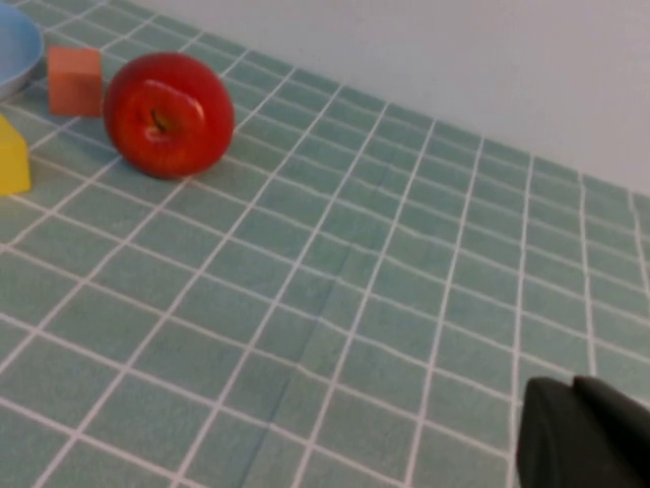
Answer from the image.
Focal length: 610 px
camera range to the point at [106, 55]: 0.548 m
nearer of the red apple at [170, 114] and the point at [401, 98]: the red apple at [170, 114]
lens-to-point at [295, 462] distance: 0.289 m
range delta the point at [631, 349] minus the point at [308, 333]: 0.062 m
the red apple at [170, 114] to the point at [106, 55] dist: 0.206 m
farther from lens, the point at [620, 57] or the point at [44, 271]: the point at [620, 57]
